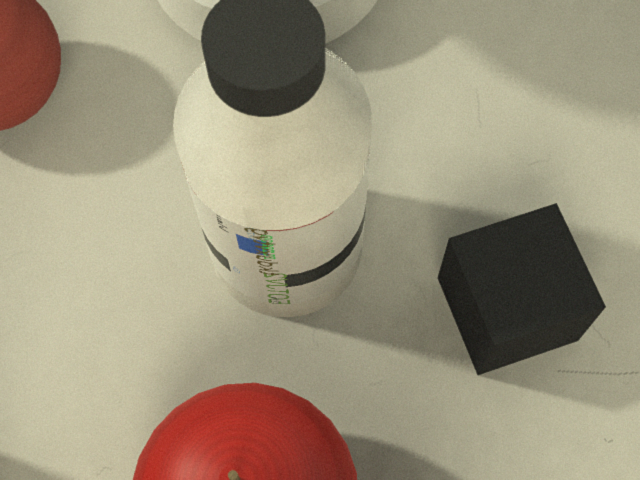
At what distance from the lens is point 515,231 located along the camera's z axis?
0.33 m

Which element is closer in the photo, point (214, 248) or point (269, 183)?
point (269, 183)

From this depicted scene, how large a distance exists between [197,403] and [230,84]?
4.02 inches

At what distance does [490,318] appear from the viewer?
314 millimetres

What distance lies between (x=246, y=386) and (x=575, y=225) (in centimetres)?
14.4

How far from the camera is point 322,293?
0.34m

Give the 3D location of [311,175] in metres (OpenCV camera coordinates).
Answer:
(-0.002, -0.017, 0.263)

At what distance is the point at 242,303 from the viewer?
355mm

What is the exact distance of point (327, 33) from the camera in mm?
387

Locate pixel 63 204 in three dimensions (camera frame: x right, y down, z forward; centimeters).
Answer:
(-9.6, -1.3, 37.2)

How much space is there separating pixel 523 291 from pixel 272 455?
9.9 centimetres

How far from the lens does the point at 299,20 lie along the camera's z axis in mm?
241

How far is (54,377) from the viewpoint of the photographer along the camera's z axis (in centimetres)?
34.7

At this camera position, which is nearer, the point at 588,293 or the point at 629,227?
the point at 588,293

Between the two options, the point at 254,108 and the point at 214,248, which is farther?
the point at 214,248

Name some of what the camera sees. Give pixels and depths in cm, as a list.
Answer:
- cube (518, 288): 31.7 cm

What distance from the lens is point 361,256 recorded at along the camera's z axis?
0.36 m

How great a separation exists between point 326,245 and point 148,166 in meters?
0.10
